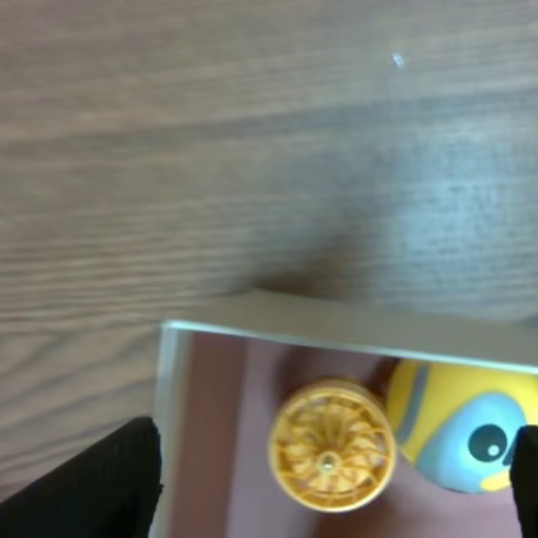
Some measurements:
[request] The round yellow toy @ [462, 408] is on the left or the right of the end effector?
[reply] Right.
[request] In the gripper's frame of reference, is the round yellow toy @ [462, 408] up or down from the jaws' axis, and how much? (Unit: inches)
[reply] Down: 1.5 in.
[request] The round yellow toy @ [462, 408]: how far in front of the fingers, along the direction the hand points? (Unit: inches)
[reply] Around 2.0 in.
